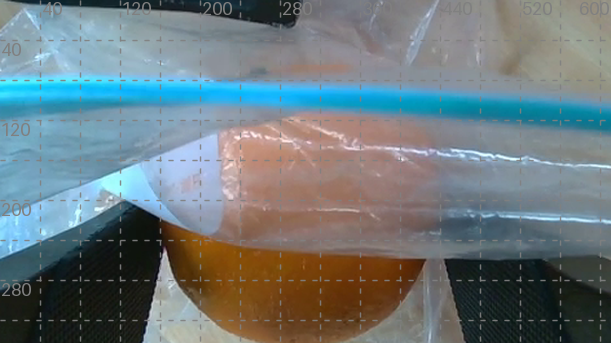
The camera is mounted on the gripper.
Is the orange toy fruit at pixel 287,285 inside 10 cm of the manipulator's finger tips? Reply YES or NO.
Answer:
YES
